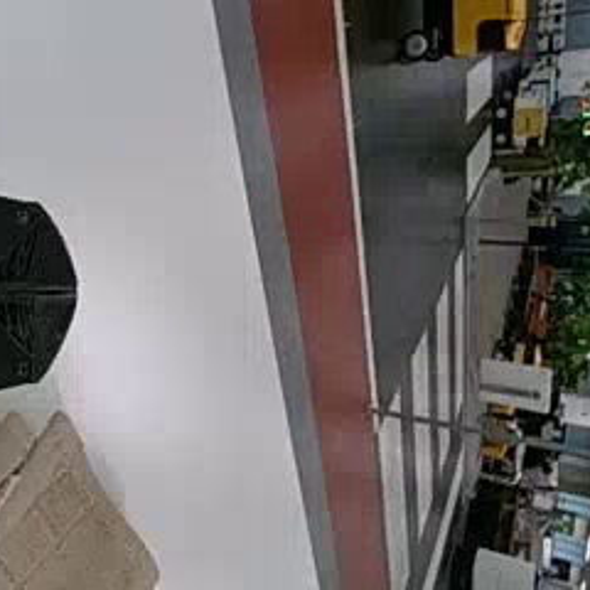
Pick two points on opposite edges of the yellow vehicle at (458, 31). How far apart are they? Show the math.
Physical span ≈ 69.4 cm
Edge pixels: (414, 31), (524, 31)
Span in the image = 524 − 414 = 110 px
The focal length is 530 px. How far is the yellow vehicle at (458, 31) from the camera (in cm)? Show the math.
Depth = focal length × physical span ÷ span in the image = 530 × 69.4 ÷ 110 = 334.4 cm
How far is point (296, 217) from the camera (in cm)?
251.9
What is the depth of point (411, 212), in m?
4.232
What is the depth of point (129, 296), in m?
0.377
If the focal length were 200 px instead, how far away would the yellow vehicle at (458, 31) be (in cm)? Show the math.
Depth = focal length × physical span ÷ span in the image = 200 × 69.4 ÷ 110 = 126.2 cm
